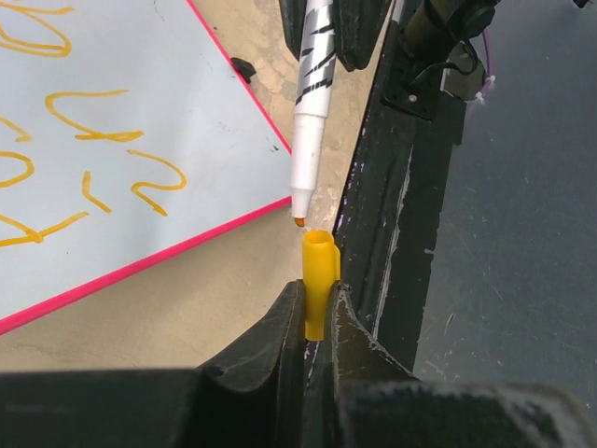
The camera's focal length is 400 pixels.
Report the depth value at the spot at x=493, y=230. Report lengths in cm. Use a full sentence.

The depth of the spot at x=493, y=230 is 45.0 cm.

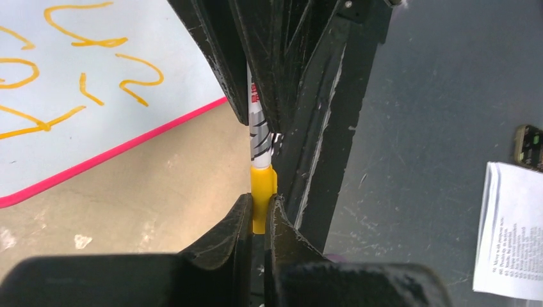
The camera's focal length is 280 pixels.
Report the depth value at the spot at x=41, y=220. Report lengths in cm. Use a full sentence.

The depth of the spot at x=41, y=220 is 30.2 cm.

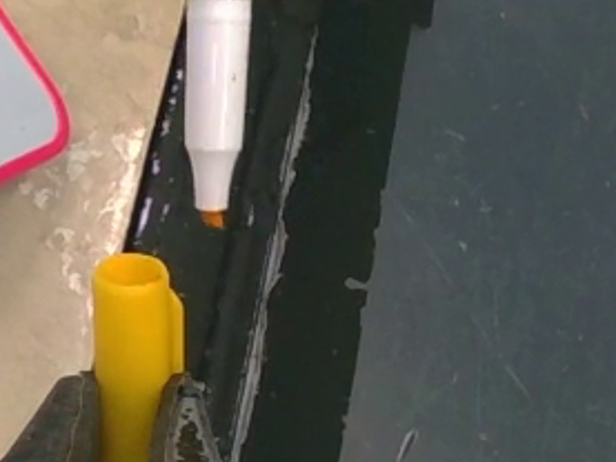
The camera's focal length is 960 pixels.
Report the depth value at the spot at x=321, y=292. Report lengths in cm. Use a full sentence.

The depth of the spot at x=321, y=292 is 43.2 cm.

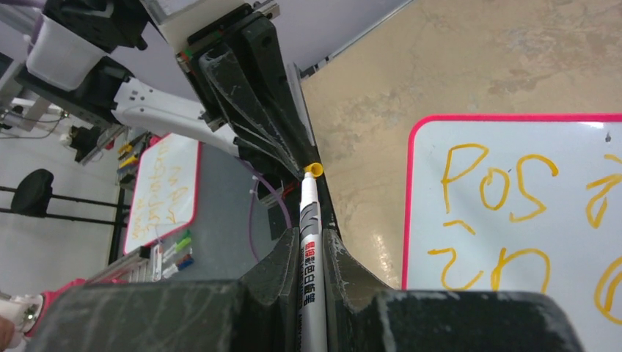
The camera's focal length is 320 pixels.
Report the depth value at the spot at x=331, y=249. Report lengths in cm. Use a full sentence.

The depth of the spot at x=331, y=249 is 11.2 cm.

